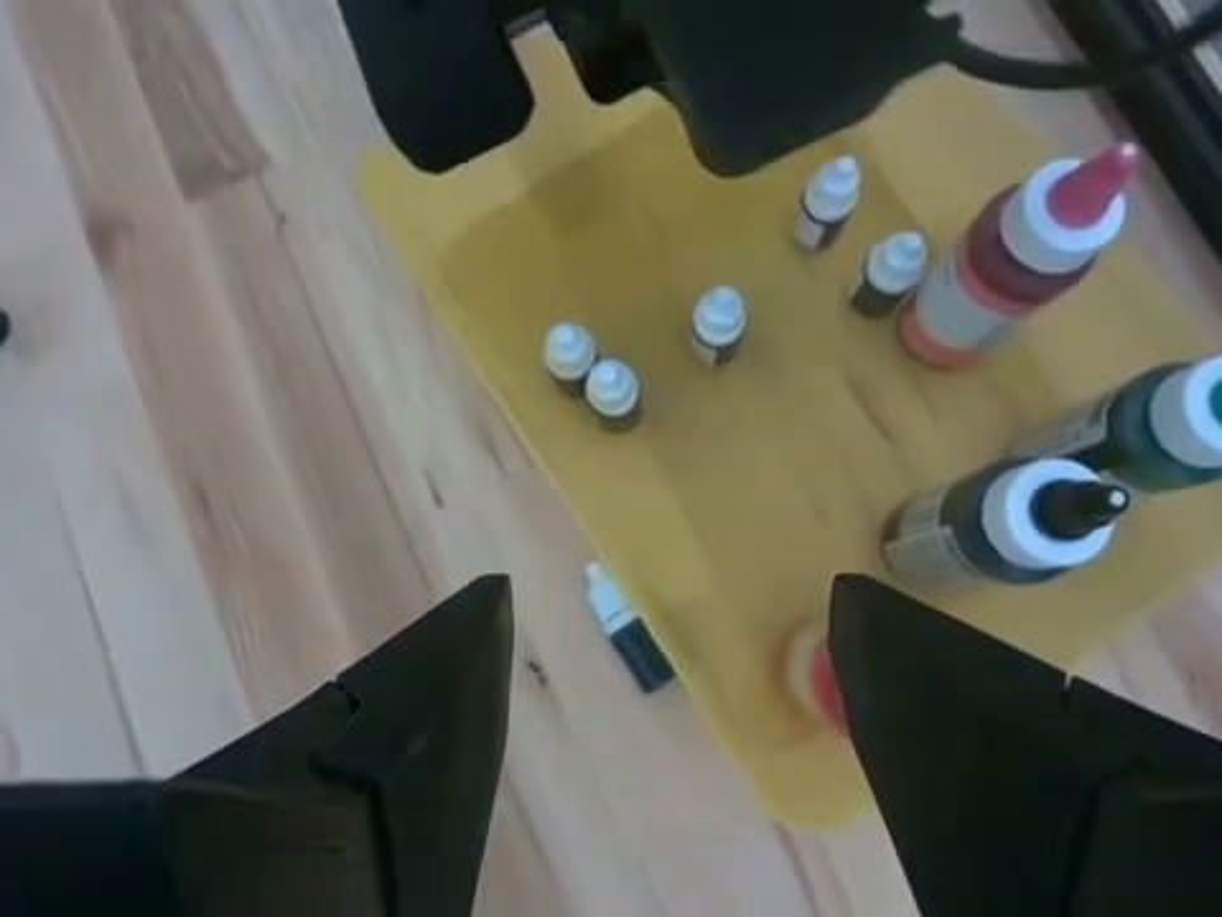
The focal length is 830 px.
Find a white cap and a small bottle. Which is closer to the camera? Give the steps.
White cap: pixel (719, 314), depth ≈ 28.2 cm
Small bottle: pixel (1192, 421), depth ≈ 20.9 cm
Compare the depths: 20.9 < 28.2
Closer to the camera: small bottle
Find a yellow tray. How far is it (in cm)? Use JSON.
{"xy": [581, 230], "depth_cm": 32.9}
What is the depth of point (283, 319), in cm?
33.0
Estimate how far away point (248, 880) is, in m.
0.043
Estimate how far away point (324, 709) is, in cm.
7.0
